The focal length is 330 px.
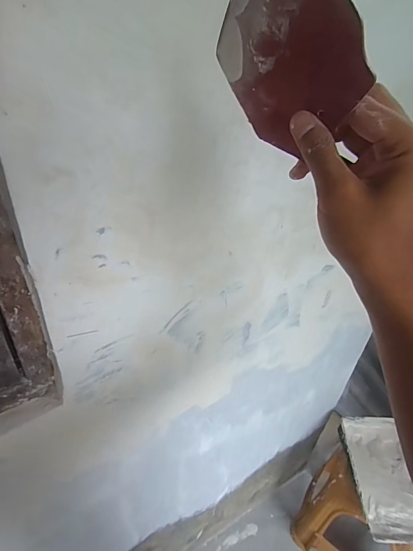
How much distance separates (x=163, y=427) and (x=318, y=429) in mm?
839

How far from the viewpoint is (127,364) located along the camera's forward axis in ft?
1.617

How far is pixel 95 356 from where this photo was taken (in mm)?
449

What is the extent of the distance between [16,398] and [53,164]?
0.331 metres

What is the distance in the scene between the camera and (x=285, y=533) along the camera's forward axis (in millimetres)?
1306

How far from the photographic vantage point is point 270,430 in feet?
3.294

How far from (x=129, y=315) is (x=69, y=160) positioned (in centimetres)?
21.5

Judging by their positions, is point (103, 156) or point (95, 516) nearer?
point (103, 156)

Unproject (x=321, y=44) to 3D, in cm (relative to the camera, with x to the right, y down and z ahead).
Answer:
(6.4, -13.0, 19.0)

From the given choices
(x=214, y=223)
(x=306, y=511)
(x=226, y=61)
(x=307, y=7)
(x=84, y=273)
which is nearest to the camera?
(x=307, y=7)

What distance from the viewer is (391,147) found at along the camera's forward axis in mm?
197

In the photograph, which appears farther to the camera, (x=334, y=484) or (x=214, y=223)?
(x=334, y=484)

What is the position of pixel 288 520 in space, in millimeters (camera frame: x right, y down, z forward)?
(327, 986, 1338)

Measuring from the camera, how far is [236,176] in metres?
0.431

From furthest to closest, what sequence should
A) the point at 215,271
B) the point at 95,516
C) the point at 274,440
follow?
the point at 274,440 > the point at 95,516 > the point at 215,271

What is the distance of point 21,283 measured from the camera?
371 millimetres

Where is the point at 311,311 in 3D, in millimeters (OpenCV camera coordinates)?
(224, 78, 718)

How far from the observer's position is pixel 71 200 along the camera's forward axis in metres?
0.327

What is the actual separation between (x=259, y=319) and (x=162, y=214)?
329 millimetres

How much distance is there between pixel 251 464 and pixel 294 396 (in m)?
0.304

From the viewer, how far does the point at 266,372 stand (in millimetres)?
766

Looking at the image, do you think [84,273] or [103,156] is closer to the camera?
[103,156]

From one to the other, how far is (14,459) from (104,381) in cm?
15.5
